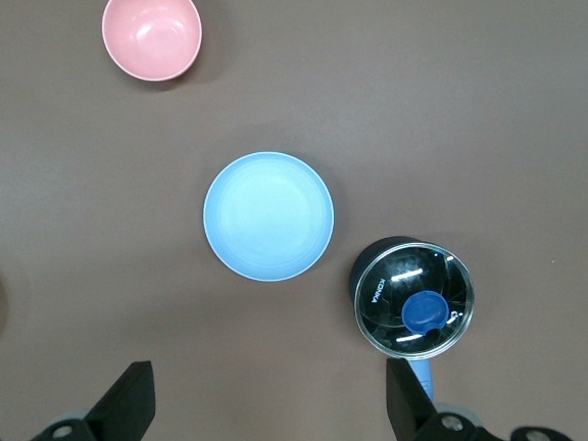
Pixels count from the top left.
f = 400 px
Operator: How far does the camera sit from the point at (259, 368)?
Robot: Close to 65.6 cm.
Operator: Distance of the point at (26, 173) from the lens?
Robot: 61.6 cm from the camera.
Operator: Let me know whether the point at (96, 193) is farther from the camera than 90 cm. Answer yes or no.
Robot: no
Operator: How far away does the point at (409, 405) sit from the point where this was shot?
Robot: It's 11.5 cm away.
